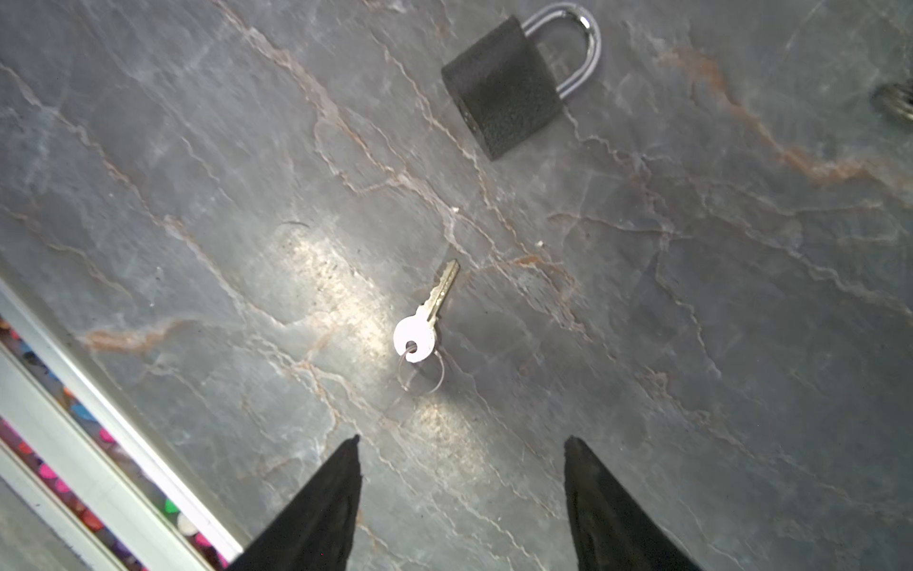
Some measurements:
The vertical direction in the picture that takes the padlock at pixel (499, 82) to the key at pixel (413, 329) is down.
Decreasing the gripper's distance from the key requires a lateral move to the left.
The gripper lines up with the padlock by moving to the right.
